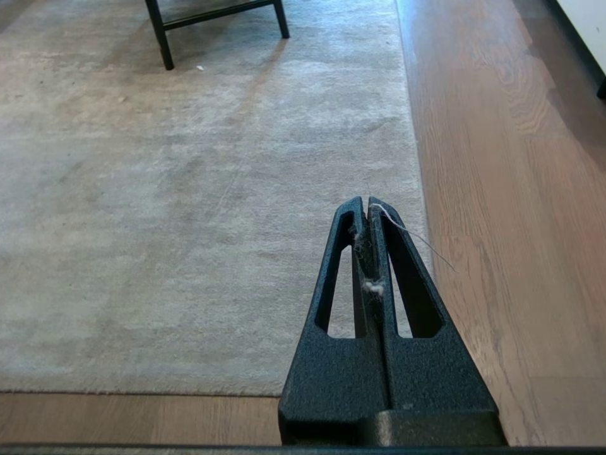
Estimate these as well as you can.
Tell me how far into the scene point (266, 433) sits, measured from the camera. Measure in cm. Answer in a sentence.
The depth is 66.6 cm.
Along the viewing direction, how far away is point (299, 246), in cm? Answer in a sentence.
Point (299, 246) sits about 87.8 cm away.
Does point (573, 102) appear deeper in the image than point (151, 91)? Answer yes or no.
no
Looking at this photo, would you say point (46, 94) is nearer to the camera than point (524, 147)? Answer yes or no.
no
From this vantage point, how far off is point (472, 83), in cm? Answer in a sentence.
Point (472, 83) sits about 117.3 cm away.
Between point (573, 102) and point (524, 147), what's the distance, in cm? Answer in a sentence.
I'd say 26.2 cm.
